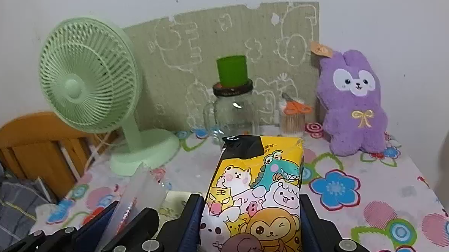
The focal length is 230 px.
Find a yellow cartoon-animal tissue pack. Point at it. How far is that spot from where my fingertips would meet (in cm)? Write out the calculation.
Where the fingertips would meet: at (250, 206), depth ~ 12.9 cm
Yellow cartoon-animal tissue pack: at (249, 225), depth ~ 9.8 cm
Forward = object depth - fingertip depth = 9.8 - 12.9 = -3.1 cm
Right of the fingertips ~ -0.1 cm
Down from the fingertips ~ 0.0 cm
Distance = sqrt(forward**2 + right**2 + down**2) = sqrt((-3.1)**2 + (-0.1)**2 + 0.0**2) = 3.1 cm
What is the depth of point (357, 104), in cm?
39.4
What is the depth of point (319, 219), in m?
0.092
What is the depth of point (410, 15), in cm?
39.3
